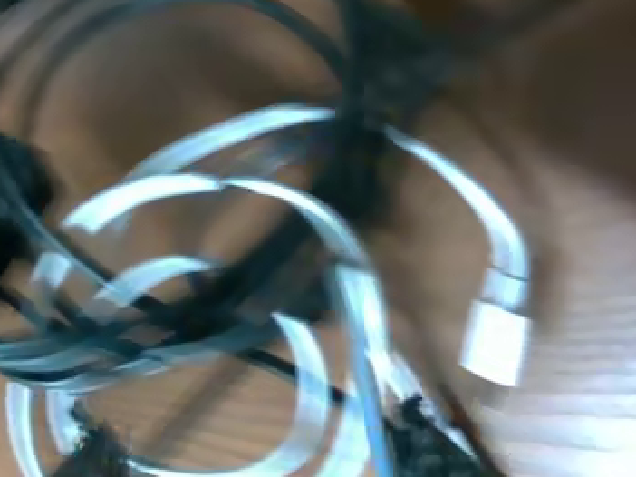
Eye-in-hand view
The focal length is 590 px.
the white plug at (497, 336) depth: 16.2 centimetres
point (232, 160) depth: 20.8 centimetres
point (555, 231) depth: 15.0 centimetres
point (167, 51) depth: 23.8 centimetres
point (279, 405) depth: 21.9 centimetres
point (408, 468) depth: 7.8 centimetres
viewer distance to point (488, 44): 15.5 centimetres
